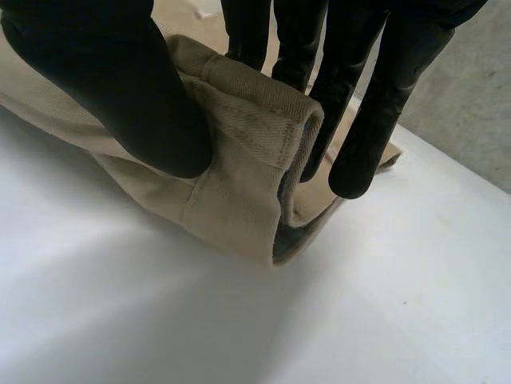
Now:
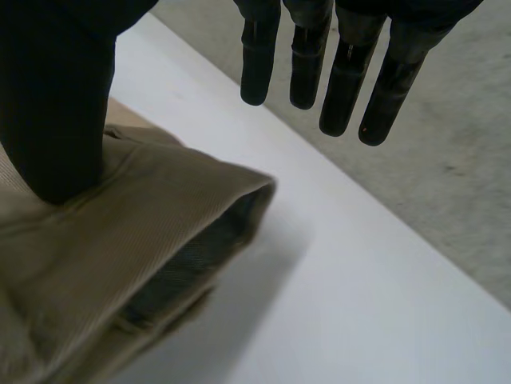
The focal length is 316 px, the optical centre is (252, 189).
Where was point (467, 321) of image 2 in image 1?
out of view
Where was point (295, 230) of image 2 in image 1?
out of view
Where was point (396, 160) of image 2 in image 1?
out of view
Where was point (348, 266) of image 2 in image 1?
out of view
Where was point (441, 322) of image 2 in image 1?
out of view
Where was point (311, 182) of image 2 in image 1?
[509, 224]
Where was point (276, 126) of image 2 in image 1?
[457, 169]
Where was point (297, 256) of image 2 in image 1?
out of view
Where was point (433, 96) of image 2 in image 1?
out of view
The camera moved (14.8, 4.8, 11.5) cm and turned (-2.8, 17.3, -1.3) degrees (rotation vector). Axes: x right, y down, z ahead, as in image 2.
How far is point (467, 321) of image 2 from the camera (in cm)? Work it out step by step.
Match in image 1: out of view, so can't triangulate
Estimated depth ≈ 40.6 cm
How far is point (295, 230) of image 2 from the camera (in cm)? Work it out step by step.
Match in image 1: out of view, so can't triangulate
Estimated depth ≈ 38.1 cm
